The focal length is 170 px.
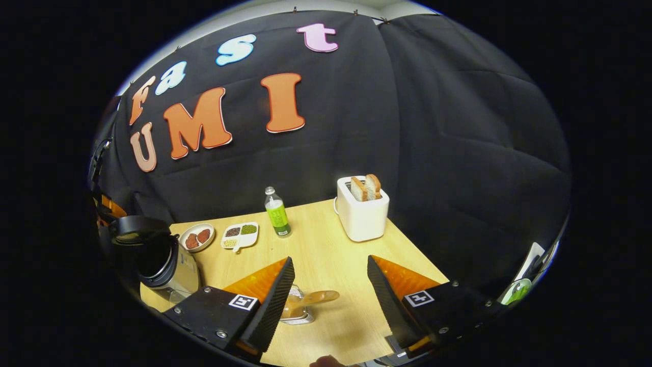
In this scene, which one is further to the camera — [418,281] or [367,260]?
[367,260]

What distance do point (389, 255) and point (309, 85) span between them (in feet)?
2.499

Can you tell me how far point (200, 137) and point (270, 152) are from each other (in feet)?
1.157

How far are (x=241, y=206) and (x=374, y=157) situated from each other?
0.716 metres

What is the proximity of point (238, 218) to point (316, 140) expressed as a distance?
0.550 m

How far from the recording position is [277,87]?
1.729 ft

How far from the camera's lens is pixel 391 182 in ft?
2.812

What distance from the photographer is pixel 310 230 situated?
0.569 metres

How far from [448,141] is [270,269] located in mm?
689

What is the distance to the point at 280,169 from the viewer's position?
69.3 cm

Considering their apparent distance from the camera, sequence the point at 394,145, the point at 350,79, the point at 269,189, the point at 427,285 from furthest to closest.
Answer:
the point at 394,145 > the point at 350,79 > the point at 269,189 > the point at 427,285

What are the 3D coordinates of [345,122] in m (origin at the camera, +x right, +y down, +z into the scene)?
(0.081, -0.318, 0.662)

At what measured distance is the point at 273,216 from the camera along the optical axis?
1.622 feet

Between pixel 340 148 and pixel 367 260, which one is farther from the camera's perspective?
pixel 340 148

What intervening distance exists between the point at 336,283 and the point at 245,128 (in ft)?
2.294

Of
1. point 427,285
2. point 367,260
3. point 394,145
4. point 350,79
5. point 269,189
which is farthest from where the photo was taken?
point 394,145

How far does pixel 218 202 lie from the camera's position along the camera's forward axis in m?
0.683

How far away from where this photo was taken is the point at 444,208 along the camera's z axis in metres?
0.568

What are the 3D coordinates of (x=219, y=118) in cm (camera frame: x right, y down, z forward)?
(-45.3, -32.6, 51.9)

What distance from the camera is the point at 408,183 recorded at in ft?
2.498

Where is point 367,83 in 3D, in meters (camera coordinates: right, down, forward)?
(0.186, -0.538, 0.595)

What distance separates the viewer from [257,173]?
0.676 metres
